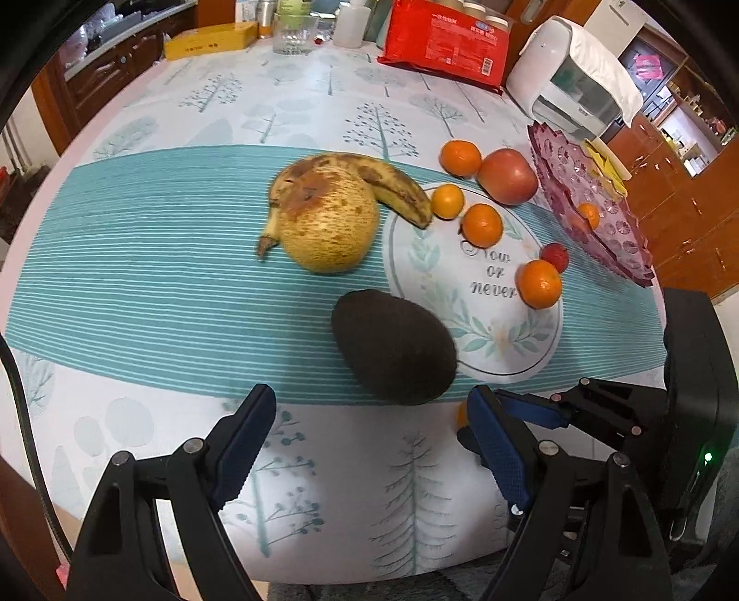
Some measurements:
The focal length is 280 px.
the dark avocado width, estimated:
5.3 cm
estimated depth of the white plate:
21.7 cm
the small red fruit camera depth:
24.5 cm
